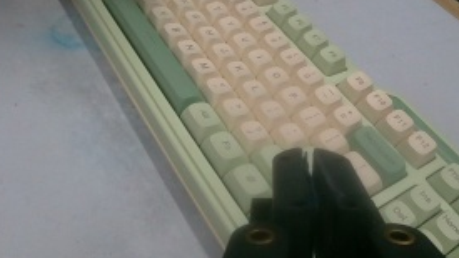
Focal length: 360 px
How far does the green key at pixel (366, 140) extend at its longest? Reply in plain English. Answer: The overall length of the green key at pixel (366, 140) works out to 3.6 cm.
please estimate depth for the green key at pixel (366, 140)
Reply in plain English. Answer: The distance from the camera to the green key at pixel (366, 140) is 20.6 cm.
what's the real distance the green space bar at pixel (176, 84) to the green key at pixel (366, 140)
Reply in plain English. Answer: Measured point to point, the green space bar at pixel (176, 84) and the green key at pixel (366, 140) are 11.3 cm apart.
